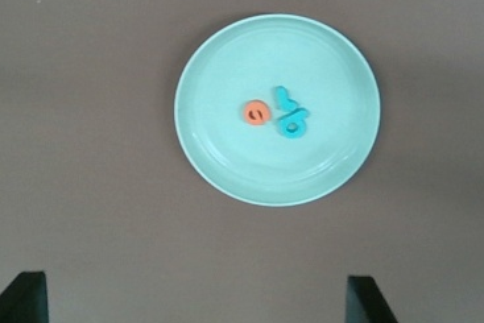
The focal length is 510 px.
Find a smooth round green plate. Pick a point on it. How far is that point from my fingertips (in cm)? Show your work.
Where the fingertips would meet: pixel (201, 286), depth ≈ 16.4 cm
Smooth round green plate: pixel (263, 53), depth ≈ 49.7 cm
Ahead = object depth − fingertip depth = 49.7 − 16.4 = 33.3 cm
Right of the fingertips ≈ 3.8 cm
Down from the fingertips ≈ -10.6 cm
Straight-line distance = √(ahead² + right² + down²) = √(33.3² + 3.8² + (-10.6)²) = 35.2 cm
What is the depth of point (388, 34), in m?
0.49
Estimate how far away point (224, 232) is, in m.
0.57
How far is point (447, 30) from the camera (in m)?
0.48
